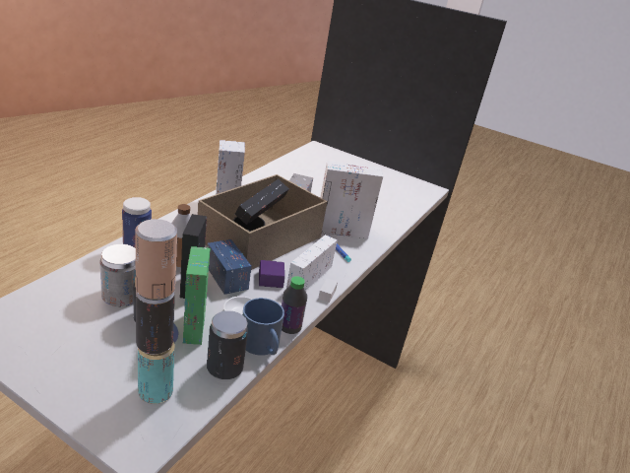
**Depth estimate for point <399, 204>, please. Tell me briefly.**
About 193.5 cm.

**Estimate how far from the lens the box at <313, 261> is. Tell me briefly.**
141.0 cm, roughly.

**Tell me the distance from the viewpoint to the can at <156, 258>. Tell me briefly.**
About 89.4 cm.

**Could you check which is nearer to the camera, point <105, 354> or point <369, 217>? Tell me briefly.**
It's point <105, 354>.

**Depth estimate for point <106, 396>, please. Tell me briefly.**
Estimated at 105.6 cm.

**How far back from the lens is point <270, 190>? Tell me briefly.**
It's 157.5 cm away.

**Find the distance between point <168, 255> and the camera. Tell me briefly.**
About 90.4 cm from the camera.

